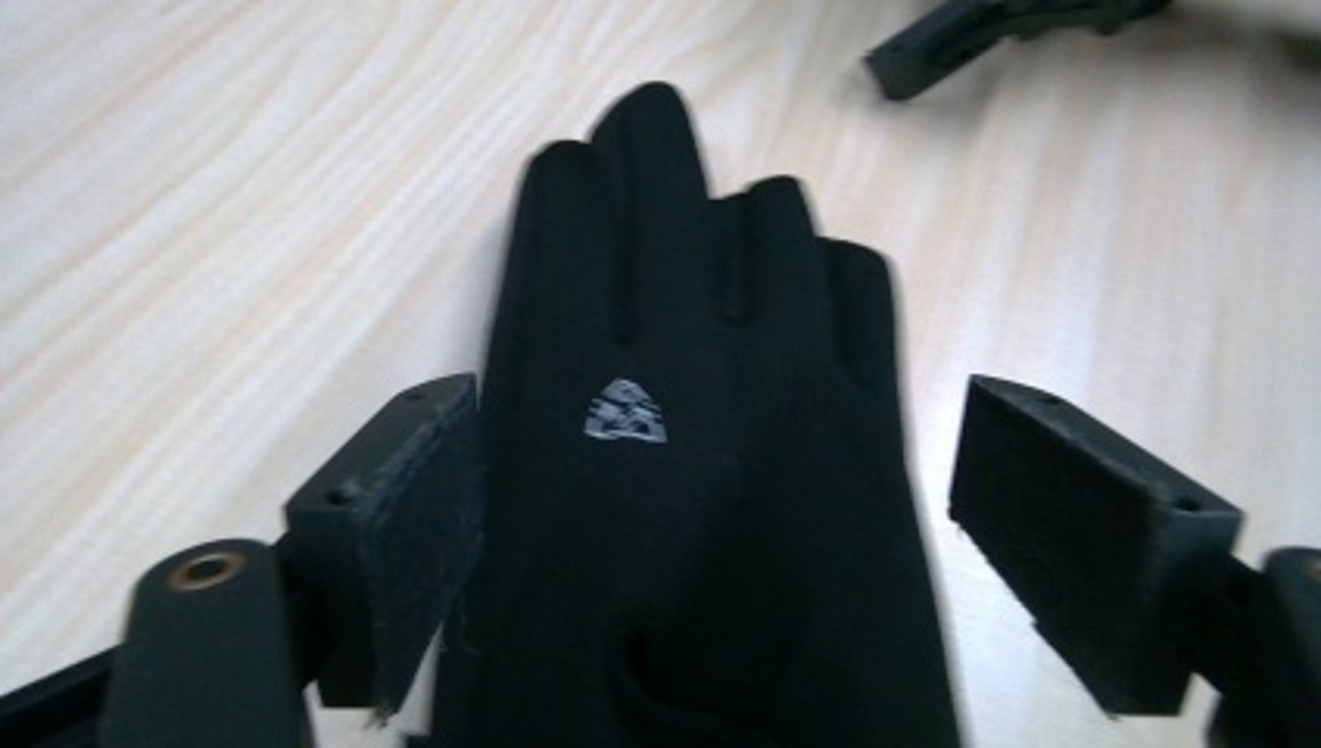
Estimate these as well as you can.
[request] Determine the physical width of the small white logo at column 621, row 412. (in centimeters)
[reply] 1.4
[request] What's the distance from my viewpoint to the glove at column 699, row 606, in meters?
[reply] 0.127
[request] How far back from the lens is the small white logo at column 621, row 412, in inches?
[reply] 5.6
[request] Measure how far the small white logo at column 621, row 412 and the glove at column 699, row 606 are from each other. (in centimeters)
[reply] 4.1
